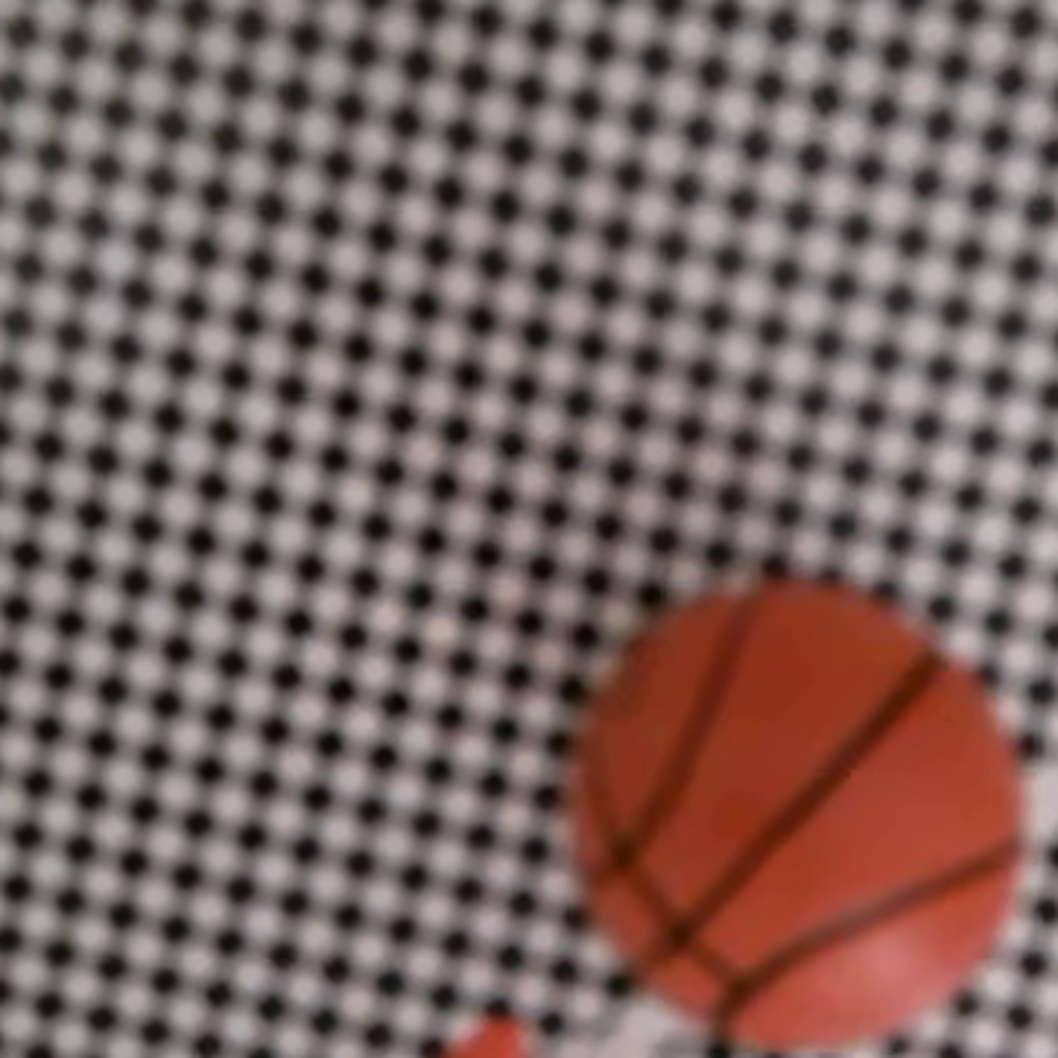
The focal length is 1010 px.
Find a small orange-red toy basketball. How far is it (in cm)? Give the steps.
Location: (796, 784)
Endpoints: (615, 674), (975, 963)
Span in the image = √((975 - 615)² + (963 - 674)²) = 462 px
Actual span ≈ 5.8 cm
Distance from the camera = focal length · actual span / span in the image = 1010 · 5.8 / 462 = 12.7 cm
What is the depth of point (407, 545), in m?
0.182
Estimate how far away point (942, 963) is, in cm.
12.5
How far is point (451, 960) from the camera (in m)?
0.187
